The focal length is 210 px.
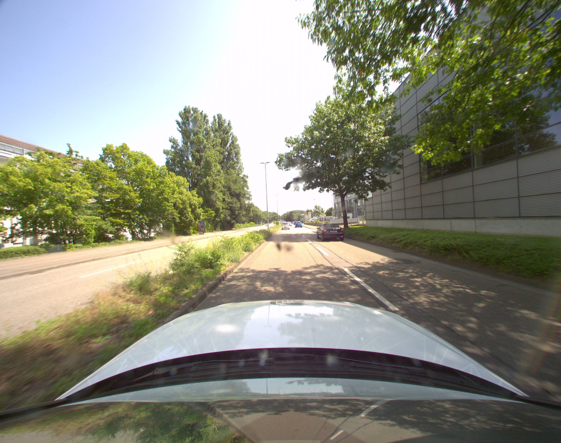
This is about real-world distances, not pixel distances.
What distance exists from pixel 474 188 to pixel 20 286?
916 inches

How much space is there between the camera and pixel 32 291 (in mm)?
5784

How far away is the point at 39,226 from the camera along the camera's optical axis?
1451 centimetres

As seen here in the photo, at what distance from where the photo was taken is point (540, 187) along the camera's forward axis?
35.4 ft

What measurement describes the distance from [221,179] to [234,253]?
4172 cm

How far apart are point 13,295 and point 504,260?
12732 mm

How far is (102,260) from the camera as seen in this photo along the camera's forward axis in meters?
11.8

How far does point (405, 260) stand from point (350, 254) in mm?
2224

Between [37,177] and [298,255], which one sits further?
[37,177]

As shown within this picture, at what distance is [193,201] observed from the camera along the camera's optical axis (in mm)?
33261

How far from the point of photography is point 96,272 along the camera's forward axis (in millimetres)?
8104

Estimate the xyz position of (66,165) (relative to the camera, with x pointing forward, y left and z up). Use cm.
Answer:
(1532, 1590, 394)

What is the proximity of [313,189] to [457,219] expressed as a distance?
12.4 meters

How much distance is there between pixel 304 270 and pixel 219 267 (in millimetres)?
2561

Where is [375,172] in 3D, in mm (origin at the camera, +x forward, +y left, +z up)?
(18612, -8114, 4146)

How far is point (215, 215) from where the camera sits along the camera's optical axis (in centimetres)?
4551

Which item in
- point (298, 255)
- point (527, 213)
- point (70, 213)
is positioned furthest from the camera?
point (70, 213)

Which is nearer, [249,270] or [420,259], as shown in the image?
[249,270]

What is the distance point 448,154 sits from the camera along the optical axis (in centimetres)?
706

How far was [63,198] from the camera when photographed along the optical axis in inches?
590

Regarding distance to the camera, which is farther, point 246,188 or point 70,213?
point 246,188

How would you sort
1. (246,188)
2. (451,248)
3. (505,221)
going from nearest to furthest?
(451,248) → (505,221) → (246,188)

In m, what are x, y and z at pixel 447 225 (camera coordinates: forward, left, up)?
(17.11, -13.32, -0.46)
